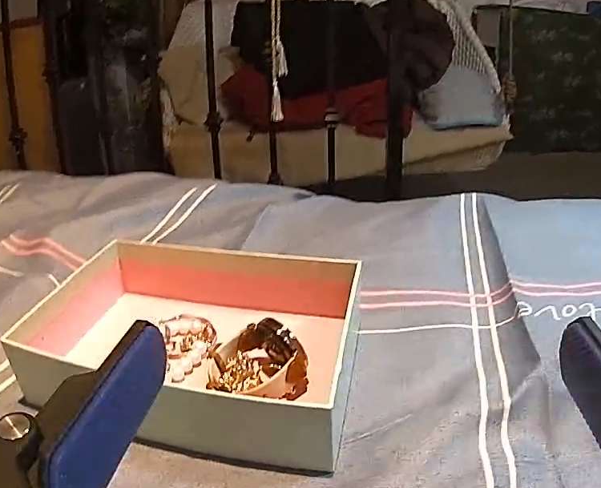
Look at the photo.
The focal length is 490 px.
Quick one: depth of the spot at pixel (304, 268) (centimeters)? Don't use digits. -> Thirty-five centimetres
Quick one: depth of the spot at pixel (231, 137) (centimeters)? Don't use digits. -> One hundred forty-one centimetres
Quick one: depth of the spot at pixel (464, 270) (centimeters)? Don't use digits. -> Forty-one centimetres
Quick one: depth of the spot at pixel (296, 115) (centimeters)? Don't use digits. -> One hundred forty-one centimetres
